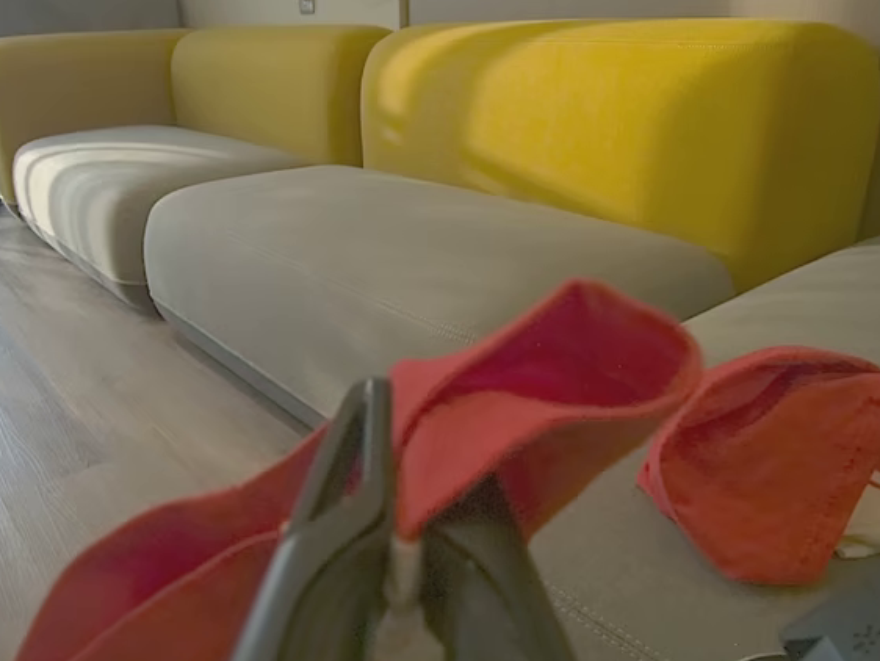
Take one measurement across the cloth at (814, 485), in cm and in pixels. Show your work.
Real size ≈ 13.2 cm
Edge pixels: (793, 346), (826, 561)
Size in the image = sqrt((826 - 793)^2 + (561 - 346)^2) = 218 px
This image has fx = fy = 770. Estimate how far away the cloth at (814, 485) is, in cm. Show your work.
Depth = focal length * real size / size in the image = 770 * 13.2 / 218 = 46.6 cm
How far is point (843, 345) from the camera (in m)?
0.76
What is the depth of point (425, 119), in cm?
174.4
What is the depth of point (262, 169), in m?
1.86
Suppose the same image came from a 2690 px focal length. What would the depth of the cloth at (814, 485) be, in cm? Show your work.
Depth = focal length * real size / size in the image = 2690 * 13.2 / 218 = 162.9 cm
